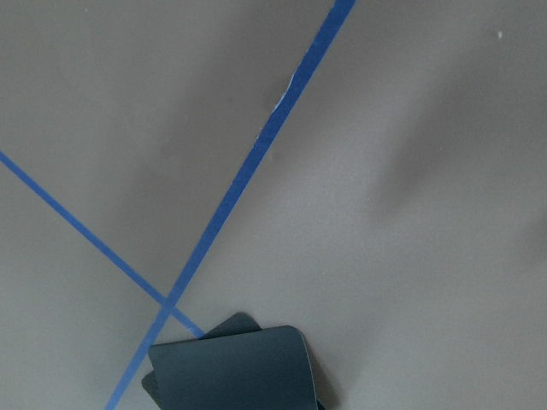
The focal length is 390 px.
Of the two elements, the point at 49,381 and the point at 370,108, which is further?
the point at 49,381

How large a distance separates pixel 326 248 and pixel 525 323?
12.1cm

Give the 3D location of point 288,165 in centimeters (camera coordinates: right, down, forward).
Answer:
(0.9, -2.5, 25.3)

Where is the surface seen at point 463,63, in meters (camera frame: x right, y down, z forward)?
(0.094, -0.070, 0.195)

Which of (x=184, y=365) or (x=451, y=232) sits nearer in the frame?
(x=451, y=232)

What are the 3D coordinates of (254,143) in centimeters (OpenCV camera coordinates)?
(-1.3, -3.9, 25.9)

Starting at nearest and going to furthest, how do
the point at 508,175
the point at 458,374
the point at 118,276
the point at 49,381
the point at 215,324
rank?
the point at 508,175 → the point at 458,374 → the point at 215,324 → the point at 118,276 → the point at 49,381

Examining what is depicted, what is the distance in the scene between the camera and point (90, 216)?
0.35m

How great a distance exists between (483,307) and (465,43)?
147 millimetres

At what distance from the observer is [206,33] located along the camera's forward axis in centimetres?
25.0

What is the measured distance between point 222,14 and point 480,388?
283 mm

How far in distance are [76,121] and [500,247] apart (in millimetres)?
318

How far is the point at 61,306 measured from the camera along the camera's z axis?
405 millimetres

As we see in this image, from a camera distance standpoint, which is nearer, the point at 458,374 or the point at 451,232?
the point at 451,232

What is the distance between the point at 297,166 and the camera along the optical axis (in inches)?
9.89

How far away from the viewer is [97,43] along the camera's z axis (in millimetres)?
288

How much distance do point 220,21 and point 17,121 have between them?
0.23m

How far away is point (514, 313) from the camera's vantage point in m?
0.22

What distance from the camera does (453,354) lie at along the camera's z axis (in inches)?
9.70

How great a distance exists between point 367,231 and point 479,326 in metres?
0.09

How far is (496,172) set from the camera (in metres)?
0.20

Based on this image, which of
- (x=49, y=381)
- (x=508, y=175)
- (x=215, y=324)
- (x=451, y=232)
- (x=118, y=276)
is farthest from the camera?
(x=49, y=381)

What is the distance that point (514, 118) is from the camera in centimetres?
19.3
